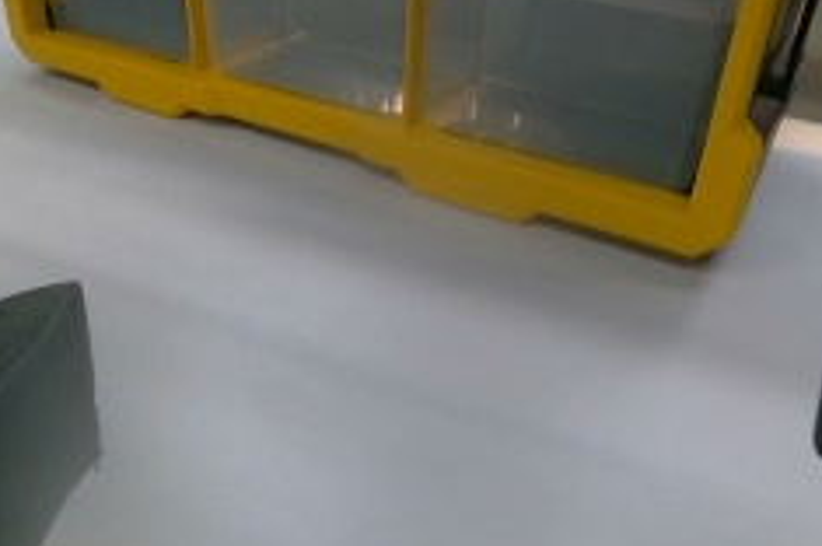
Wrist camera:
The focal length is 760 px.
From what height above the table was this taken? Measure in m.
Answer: 0.156
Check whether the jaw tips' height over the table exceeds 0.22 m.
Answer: no
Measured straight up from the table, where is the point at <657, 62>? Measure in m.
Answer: 0.071
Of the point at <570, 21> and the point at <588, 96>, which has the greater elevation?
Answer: point at <570, 21>
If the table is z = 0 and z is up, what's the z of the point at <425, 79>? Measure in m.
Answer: 0.046
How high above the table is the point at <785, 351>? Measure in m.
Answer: 0.000
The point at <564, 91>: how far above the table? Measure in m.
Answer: 0.053
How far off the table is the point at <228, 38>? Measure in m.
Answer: 0.043
